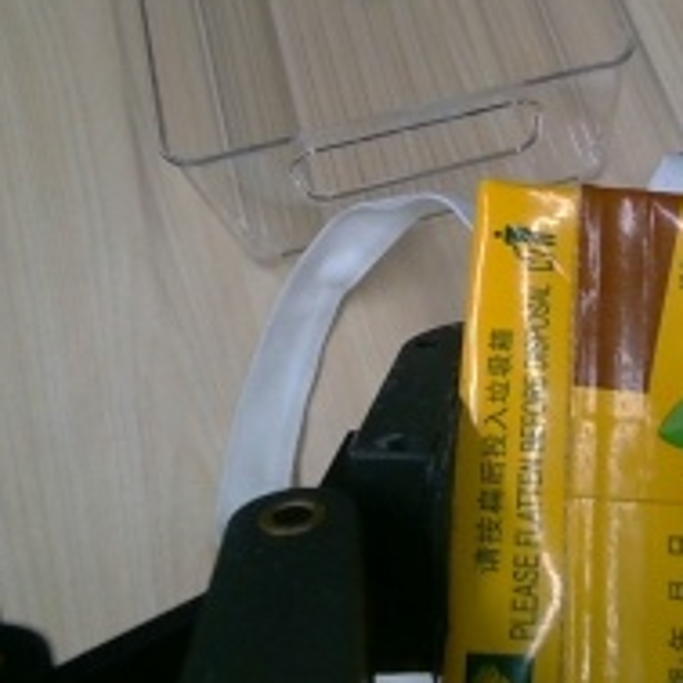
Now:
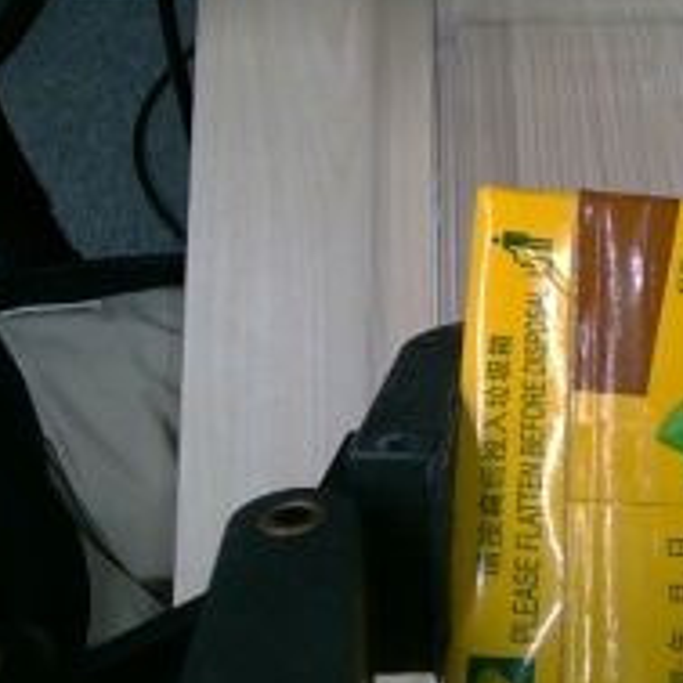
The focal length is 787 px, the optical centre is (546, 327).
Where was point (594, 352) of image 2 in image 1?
moved
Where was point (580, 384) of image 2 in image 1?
moved
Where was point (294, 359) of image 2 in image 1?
[52, 155]
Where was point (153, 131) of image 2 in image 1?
out of view
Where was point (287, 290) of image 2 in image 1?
[33, 95]
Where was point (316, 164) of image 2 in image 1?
out of view
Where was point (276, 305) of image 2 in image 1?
[24, 110]
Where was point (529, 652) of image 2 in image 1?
moved
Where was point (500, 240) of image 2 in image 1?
moved
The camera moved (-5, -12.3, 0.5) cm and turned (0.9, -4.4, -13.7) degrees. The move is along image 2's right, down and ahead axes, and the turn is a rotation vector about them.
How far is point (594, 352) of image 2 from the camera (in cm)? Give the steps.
In image 1: it moved, so can't triangulate
Depth ≈ 7.7 cm
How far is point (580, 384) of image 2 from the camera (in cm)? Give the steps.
In image 1: it moved, so can't triangulate
Depth ≈ 7.6 cm
